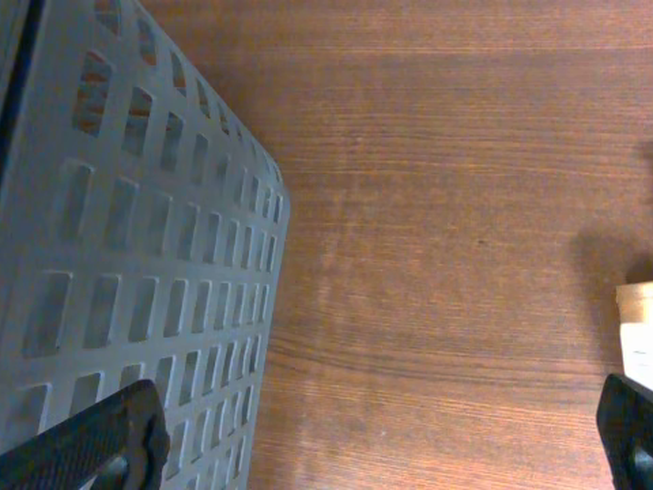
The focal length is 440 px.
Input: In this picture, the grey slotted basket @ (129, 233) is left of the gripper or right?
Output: left
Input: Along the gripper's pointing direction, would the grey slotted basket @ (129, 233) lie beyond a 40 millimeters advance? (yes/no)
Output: yes
